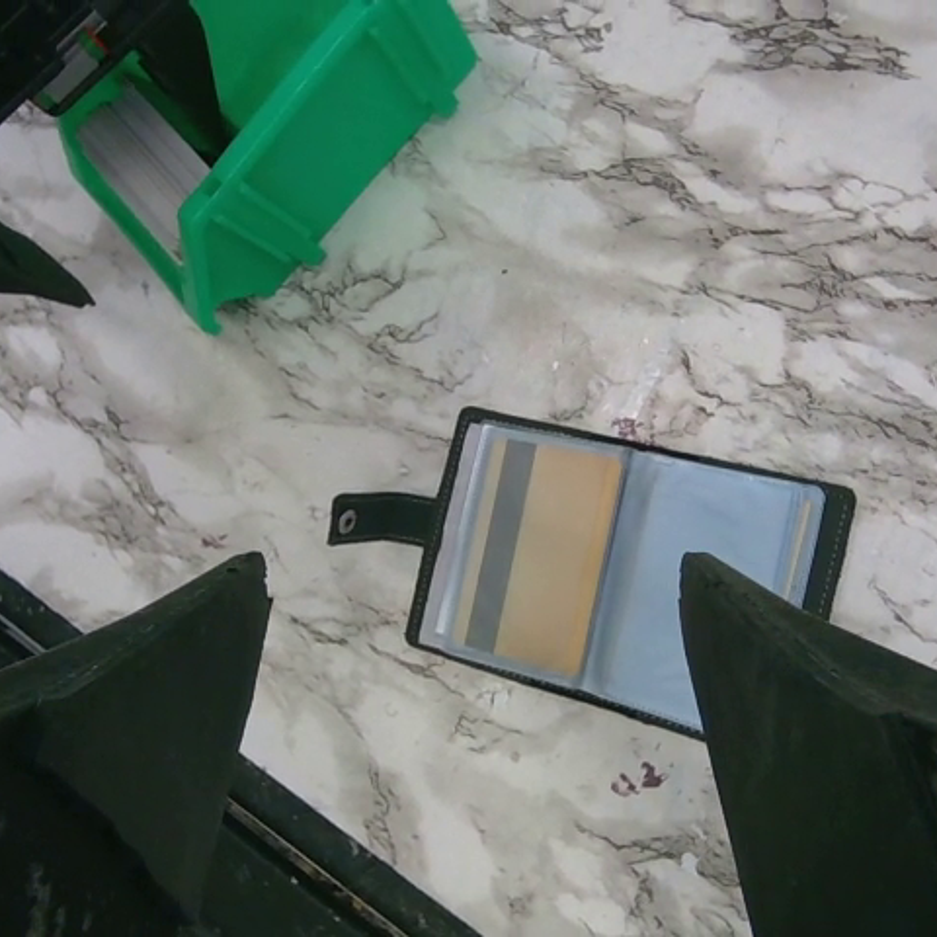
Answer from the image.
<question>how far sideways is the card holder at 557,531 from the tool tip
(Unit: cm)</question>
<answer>2.9 centimeters right</answer>
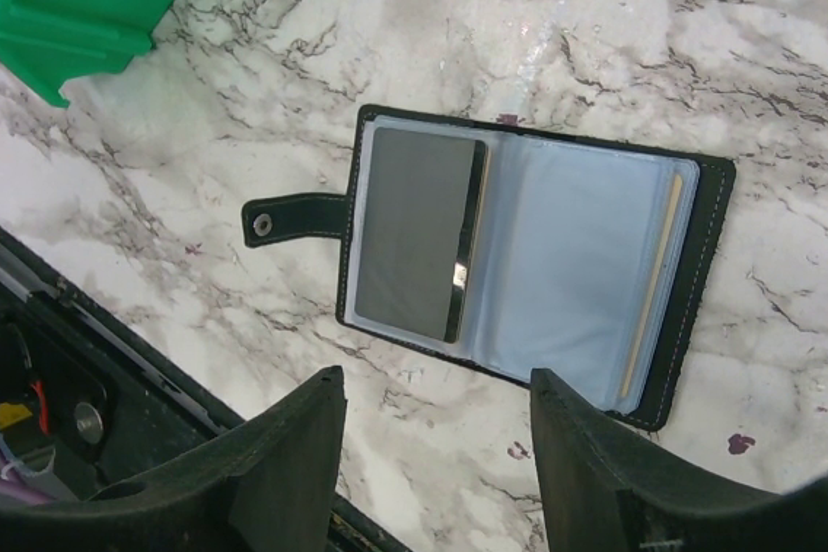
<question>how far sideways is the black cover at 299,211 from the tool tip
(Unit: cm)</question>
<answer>6.5 centimeters left</answer>
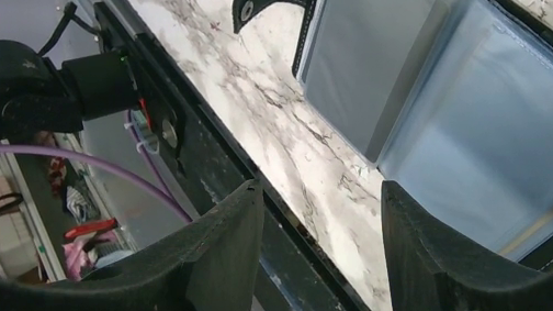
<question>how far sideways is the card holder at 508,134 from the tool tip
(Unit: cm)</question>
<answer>6.5 centimeters right</answer>
